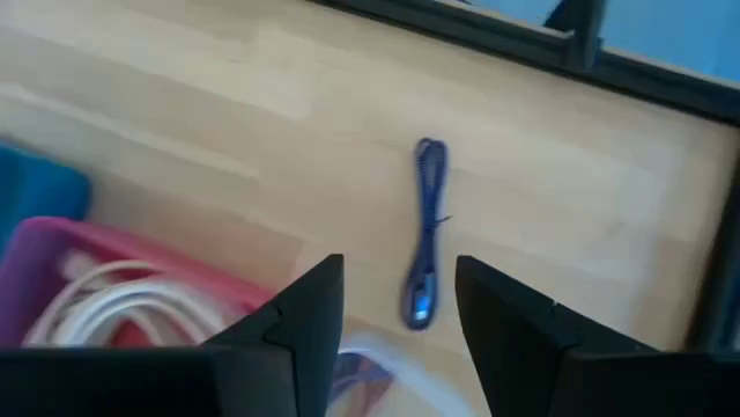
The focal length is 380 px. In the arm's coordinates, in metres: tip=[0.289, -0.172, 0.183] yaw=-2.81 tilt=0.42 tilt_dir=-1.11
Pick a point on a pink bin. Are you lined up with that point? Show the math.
Pink bin: pixel (47, 235)
Going straight down, the gripper lands at: (395, 242)
Offset right in the image: about -0.251 m
Offset up in the image: about 0.005 m
Image right, in the arm's axes = (cos(yaw), sin(yaw)) = (cos(-2.81), sin(-2.81)) = (-0.946, -0.326)
Image up, in the arm's axes = (-sin(yaw), cos(yaw)) = (0.326, -0.946)
Move = offset right * image right + offset up * image up = -0.251 * (-0.946, -0.326) + 0.005 * (0.326, -0.946) = (0.239, 0.077) m
New position = tip + move = (0.289, -0.172) + (0.239, 0.077) = (0.528, -0.095) m
Length of the move = sqrt(0.239^2 + 0.077^2) = 0.251 m
Lined up (within 0.02 m)? 0.251 >= 0.02, so no
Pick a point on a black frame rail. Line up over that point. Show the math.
Black frame rail: pixel (561, 50)
Going straight down, the gripper lands at: (395, 242)
Offset right in the image: about 0.131 m
Offset up in the image: about 0.152 m
Image right, in the arm's axes = (cos(yaw), sin(yaw)) = (cos(-2.81), sin(-2.81)) = (-0.946, -0.326)
Image up, in the arm's axes = (-sin(yaw), cos(yaw)) = (0.326, -0.946)
Move = offset right * image right + offset up * image up = 0.131 * (-0.946, -0.326) + 0.152 * (0.326, -0.946) = (-0.074, -0.186) m
New position = tip + move = (0.289, -0.172) + (-0.074, -0.186) = (0.215, -0.358) m
Length of the move = sqrt((-0.074)^2 + (-0.186)^2) = 0.200 m
Lined up before the move (within 0.02 m)? 0.200 >= 0.02, so no
